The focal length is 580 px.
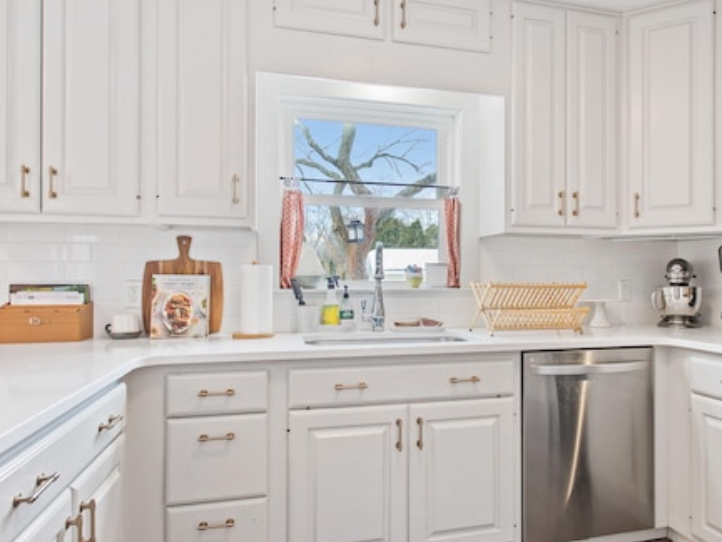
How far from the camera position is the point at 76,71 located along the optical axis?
7.15 feet

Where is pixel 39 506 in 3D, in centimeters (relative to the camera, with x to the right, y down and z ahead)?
(-62, 46, 118)

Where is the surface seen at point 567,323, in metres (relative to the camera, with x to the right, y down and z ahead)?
(0.93, 0.24, 2.53)

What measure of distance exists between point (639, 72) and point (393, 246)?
4.61 ft

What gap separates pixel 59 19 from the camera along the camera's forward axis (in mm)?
2172

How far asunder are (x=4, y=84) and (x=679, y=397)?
2778 millimetres

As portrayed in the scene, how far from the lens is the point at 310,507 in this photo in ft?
6.64

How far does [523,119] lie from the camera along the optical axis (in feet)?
8.30

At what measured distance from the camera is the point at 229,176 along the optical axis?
227 cm

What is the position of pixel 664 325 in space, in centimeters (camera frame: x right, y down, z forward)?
(153, 27, 277)

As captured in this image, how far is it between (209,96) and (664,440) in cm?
227

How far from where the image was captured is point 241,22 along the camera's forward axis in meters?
2.29

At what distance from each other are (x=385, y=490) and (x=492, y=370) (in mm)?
590

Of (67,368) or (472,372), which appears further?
(472,372)

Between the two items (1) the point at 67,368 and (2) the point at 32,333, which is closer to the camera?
(1) the point at 67,368

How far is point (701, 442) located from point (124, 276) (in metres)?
2.39

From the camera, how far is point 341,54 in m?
2.37

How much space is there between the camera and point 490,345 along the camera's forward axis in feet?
6.98

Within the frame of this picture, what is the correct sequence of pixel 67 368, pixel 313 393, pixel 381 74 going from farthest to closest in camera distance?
pixel 381 74
pixel 313 393
pixel 67 368

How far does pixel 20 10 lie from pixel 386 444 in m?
2.00

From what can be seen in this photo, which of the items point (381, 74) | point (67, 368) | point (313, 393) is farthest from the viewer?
point (381, 74)

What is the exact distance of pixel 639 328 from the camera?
8.99 ft

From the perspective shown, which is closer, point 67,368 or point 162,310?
point 67,368
